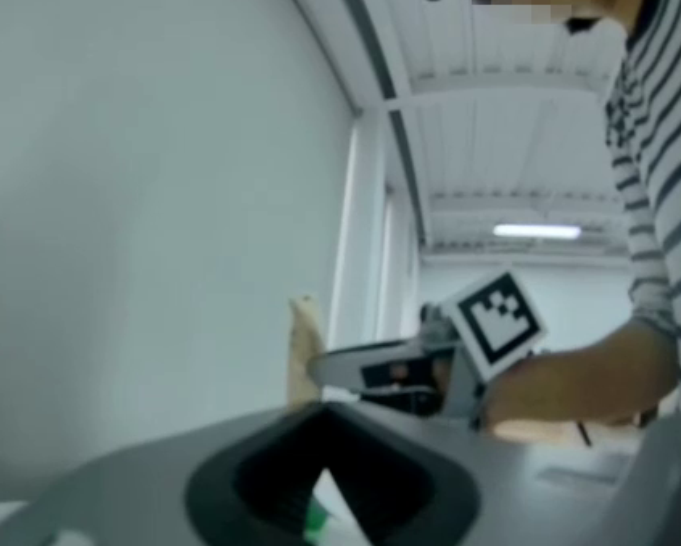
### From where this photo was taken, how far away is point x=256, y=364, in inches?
Looks like 26.2 inches.

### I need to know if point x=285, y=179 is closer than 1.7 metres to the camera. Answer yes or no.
Yes.

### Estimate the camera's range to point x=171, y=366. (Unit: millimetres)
I'd estimate 410 millimetres.

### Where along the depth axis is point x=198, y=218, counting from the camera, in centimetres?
Maybe 48.6 centimetres.

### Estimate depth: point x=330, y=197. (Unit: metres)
That's 1.161 metres.

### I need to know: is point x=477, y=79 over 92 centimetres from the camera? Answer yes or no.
Yes.

